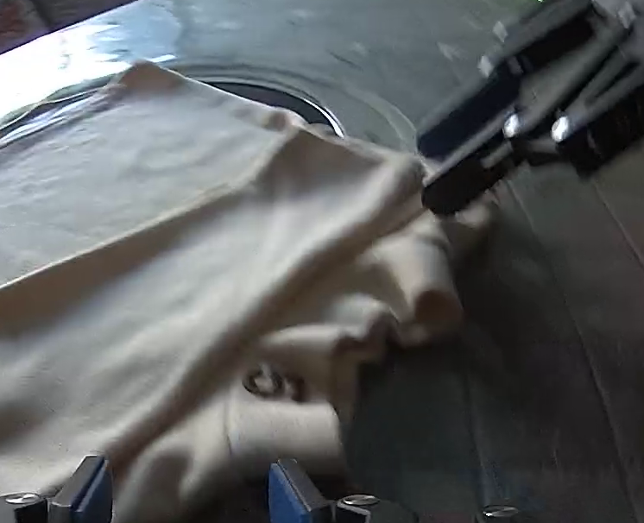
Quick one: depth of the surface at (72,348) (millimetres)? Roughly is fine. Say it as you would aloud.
two hundred twenty millimetres
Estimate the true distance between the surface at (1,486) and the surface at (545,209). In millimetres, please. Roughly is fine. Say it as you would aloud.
two hundred seventy millimetres
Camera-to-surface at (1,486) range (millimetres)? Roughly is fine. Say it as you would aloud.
one hundred sixty-eight millimetres
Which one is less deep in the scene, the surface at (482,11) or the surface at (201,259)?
the surface at (201,259)
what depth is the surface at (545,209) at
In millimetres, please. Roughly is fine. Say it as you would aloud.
three hundred ten millimetres
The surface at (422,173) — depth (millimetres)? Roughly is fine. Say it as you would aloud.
two hundred ninety-two millimetres
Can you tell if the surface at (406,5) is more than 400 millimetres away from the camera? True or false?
true
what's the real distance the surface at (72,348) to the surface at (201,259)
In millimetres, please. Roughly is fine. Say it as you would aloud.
seventy millimetres
